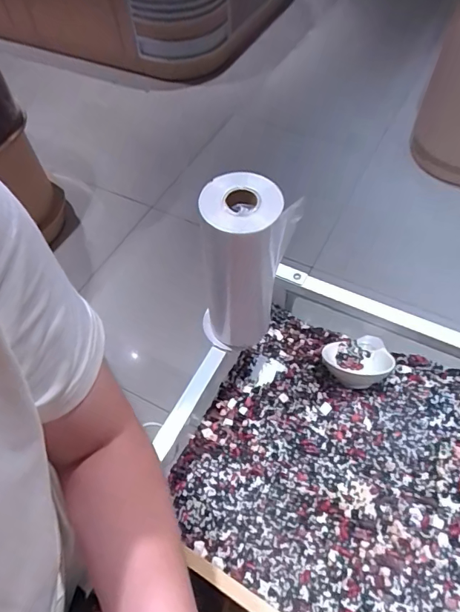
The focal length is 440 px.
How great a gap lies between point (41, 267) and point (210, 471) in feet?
1.479

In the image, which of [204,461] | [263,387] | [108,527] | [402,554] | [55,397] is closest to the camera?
[55,397]

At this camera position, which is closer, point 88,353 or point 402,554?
point 88,353

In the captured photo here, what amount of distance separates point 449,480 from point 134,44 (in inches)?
82.60

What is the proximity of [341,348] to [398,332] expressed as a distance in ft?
0.306

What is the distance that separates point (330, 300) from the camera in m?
0.707

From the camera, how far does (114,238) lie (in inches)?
80.12

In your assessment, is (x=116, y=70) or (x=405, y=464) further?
(x=116, y=70)

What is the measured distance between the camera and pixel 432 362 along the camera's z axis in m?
0.695

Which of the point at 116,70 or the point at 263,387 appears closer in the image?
the point at 263,387

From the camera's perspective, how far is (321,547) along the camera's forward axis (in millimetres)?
525

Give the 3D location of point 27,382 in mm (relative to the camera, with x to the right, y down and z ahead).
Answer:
(-122, 46, 262)

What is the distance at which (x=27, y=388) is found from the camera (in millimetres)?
264

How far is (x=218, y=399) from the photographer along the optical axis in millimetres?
695

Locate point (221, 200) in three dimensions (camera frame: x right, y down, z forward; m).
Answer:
(-0.009, -0.110, 0.455)

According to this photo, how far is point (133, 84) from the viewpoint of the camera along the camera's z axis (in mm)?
2307

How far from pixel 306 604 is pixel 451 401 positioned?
0.349 m

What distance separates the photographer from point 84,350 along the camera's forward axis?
314 mm

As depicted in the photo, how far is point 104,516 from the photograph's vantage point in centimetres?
34.1

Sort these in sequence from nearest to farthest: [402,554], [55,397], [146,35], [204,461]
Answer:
[55,397] < [402,554] < [204,461] < [146,35]

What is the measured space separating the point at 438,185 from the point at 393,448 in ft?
6.057

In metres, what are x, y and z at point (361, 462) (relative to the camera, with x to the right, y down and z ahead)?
(0.174, 0.208, 0.577)

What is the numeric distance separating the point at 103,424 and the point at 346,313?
47.3cm
